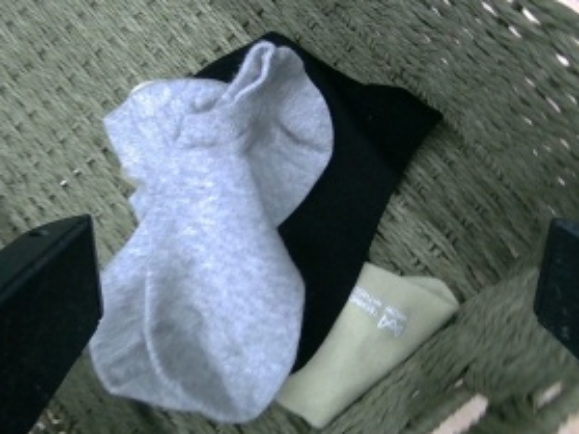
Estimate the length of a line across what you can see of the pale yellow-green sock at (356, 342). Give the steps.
True size ≈ 8.7 cm
Opposite edges: (288, 410), (422, 277)
Size in pixels = √((422 − 288)² + (410 − 277)²) = 189 px
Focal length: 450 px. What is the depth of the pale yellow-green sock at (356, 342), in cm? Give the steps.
Depth = focal length × true size ÷ size in pixels = 450 × 8.7 ÷ 189 = 20.7 cm
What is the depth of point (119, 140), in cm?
20.3
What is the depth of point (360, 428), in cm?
17.7
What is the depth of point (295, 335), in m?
0.18
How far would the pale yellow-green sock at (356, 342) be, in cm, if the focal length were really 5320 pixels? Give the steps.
Depth = focal length × true size ÷ size in pixels = 5320 × 8.7 ÷ 189 = 244.9 cm
